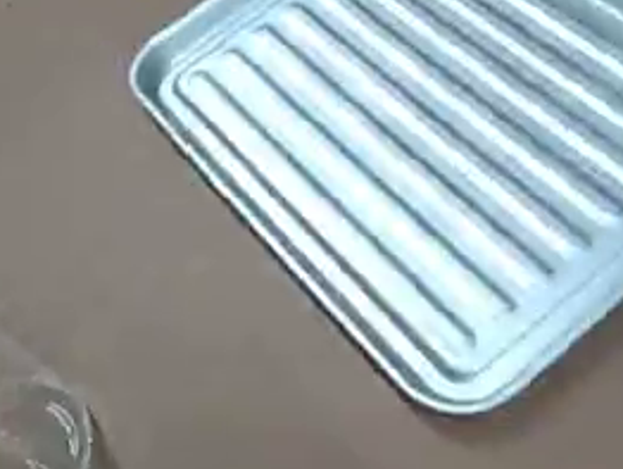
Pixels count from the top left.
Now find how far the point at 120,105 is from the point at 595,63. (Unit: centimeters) About 23.2 cm.
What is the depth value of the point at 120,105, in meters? 0.467 m from the camera.
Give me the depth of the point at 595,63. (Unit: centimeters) The depth is 40.2 cm.
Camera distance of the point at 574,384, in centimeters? That's 33.2 cm.
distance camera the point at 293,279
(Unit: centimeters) Maybe 38.6 cm.
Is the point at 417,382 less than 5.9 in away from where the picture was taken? No
